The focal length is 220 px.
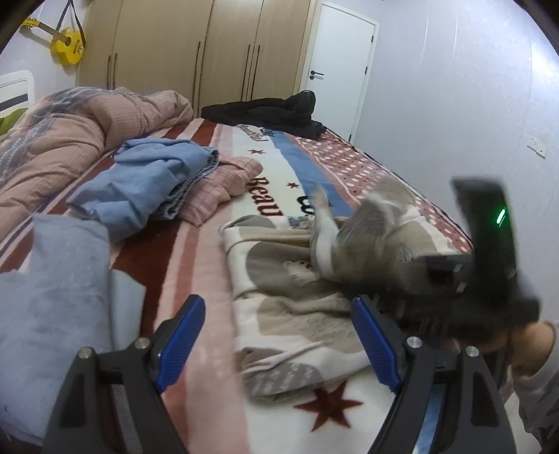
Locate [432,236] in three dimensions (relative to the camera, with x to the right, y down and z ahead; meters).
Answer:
(0.215, 0.011, 0.261)

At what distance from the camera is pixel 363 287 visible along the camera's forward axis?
0.18 meters

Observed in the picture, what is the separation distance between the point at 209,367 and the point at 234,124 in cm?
103.1

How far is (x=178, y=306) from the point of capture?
0.625 ft

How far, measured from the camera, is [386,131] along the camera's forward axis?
220.2 centimetres

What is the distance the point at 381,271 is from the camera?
6.60 inches

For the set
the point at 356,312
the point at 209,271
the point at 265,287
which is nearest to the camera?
the point at 356,312

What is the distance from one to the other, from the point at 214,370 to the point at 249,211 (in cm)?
25.1

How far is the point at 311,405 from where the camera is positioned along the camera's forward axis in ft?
0.44

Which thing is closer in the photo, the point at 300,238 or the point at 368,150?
the point at 300,238

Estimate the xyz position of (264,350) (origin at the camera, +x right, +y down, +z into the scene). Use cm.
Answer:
(-1.0, 8.5, 13.7)

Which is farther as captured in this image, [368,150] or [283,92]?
[368,150]

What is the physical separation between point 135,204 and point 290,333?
0.750 feet

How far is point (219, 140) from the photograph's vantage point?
691mm

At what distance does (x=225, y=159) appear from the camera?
15.75 inches

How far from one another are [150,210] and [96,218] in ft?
0.24

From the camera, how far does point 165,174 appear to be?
252mm
